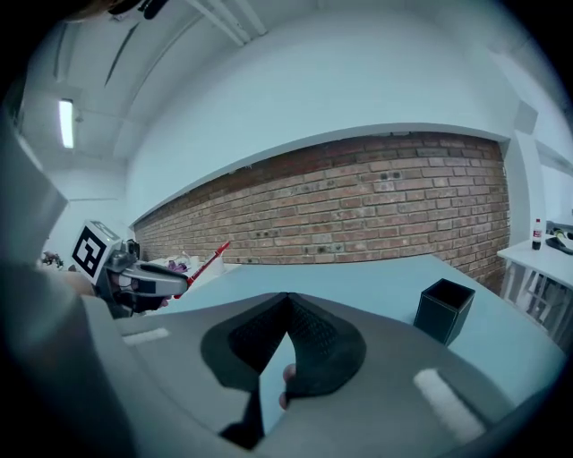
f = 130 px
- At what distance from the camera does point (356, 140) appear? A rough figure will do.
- 0.60 metres
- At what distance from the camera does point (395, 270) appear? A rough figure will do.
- 0.48 metres
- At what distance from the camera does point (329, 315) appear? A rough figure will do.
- 0.07 metres
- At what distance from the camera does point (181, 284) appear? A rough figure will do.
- 0.17 metres
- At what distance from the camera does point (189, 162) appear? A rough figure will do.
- 0.87 metres
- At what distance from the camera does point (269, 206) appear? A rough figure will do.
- 0.81 metres
